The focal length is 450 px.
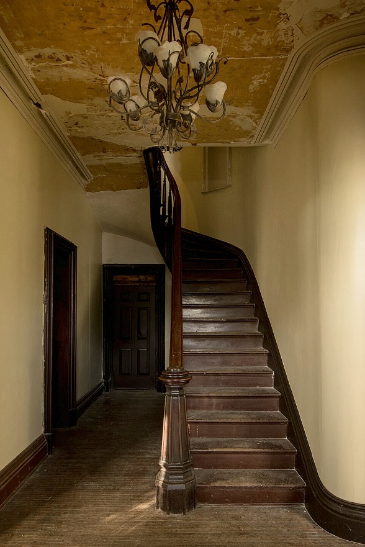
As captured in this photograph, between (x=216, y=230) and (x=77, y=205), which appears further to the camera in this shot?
(x=216, y=230)

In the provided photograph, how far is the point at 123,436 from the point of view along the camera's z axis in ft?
14.7

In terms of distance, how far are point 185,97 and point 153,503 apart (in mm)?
2482

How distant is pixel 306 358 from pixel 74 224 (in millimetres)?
3122

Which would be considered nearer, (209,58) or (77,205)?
(209,58)

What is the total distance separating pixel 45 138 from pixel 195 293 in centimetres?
221

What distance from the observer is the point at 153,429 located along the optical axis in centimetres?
471

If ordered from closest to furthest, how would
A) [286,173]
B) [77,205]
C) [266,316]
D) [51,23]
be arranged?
[51,23], [286,173], [266,316], [77,205]

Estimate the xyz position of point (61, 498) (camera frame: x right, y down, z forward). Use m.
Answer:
(-0.81, 1.50, 3.04)

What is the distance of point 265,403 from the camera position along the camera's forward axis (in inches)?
145

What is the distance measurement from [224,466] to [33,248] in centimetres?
221

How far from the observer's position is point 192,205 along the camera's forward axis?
7.31 metres

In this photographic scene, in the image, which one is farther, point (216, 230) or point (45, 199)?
point (216, 230)

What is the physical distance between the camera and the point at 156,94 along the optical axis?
7.64 ft

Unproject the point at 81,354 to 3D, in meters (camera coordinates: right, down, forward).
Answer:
(-1.23, 0.98, 5.50)

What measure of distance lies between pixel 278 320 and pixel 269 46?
2.22 metres

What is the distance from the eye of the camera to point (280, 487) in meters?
2.95

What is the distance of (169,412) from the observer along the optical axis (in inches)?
117

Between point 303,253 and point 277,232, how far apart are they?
807 millimetres

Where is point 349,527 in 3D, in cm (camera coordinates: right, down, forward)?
(91, 138, 246)

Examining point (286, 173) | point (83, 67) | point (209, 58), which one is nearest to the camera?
point (209, 58)

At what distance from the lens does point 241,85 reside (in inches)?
125

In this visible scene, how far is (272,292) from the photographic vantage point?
4187mm
